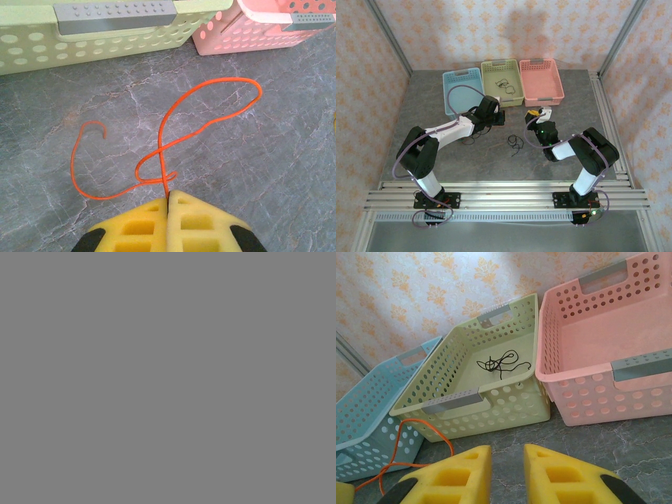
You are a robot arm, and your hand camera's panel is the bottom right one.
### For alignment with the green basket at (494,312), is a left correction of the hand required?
yes

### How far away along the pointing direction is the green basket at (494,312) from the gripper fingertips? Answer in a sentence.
Looking down the gripper's axis, the fingertips are behind the green basket at (494,312) by 0.407 meters.

